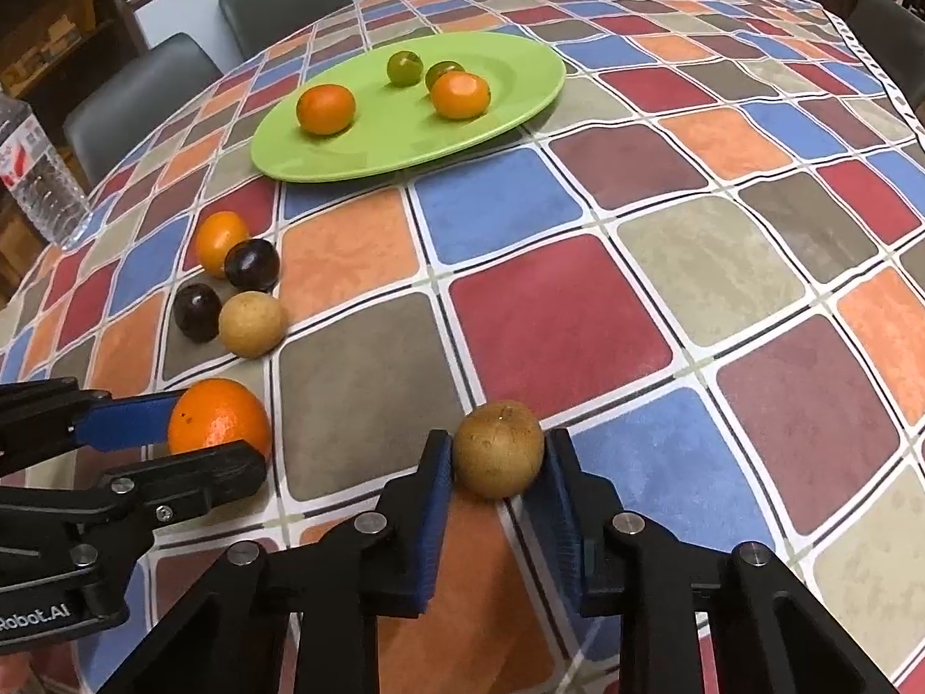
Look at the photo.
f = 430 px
**Question:** What's the round brown fruit at (497, 444)'s width in millimeters?
**Answer:** about 24 millimetres

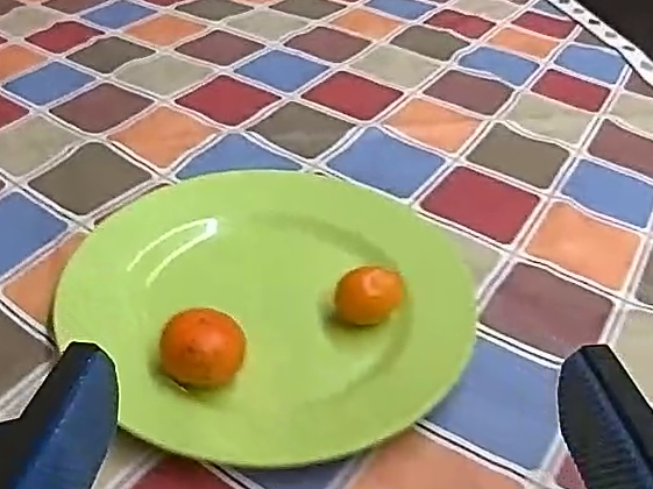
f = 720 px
**Question:** What's the green plate's width in millimeters?
**Answer:** about 215 millimetres

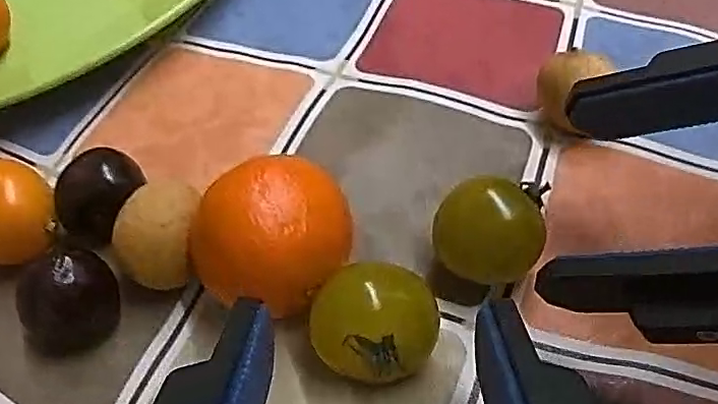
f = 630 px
**Question:** What's the green fruit at (371, 325)'s width in millimeters?
**Answer:** about 28 millimetres

